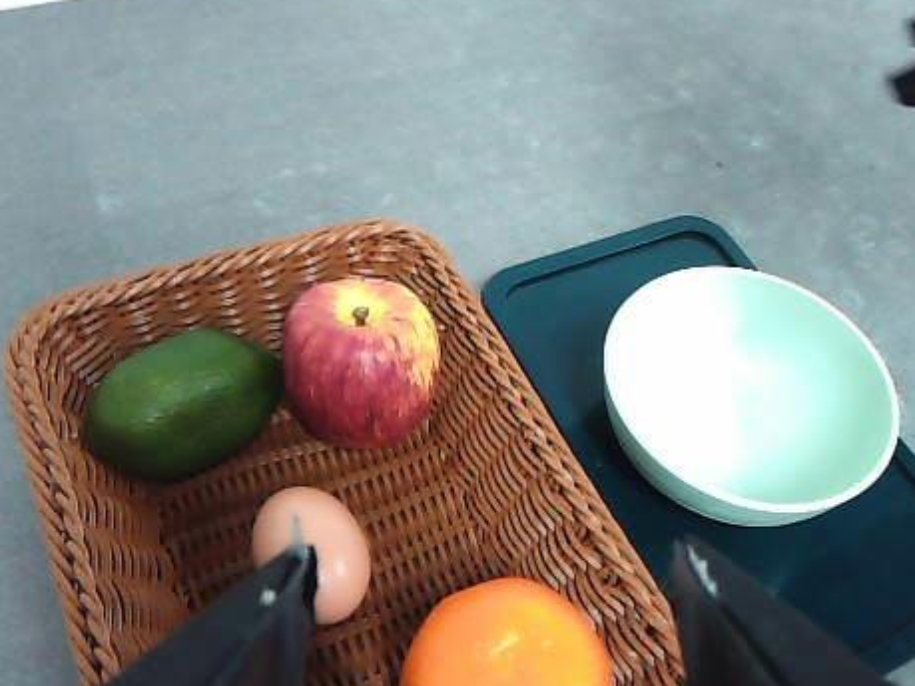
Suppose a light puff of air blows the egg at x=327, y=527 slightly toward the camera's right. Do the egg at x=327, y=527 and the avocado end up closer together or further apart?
further apart

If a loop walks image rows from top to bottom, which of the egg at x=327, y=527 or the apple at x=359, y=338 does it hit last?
the egg

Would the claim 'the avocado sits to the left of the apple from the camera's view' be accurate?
yes

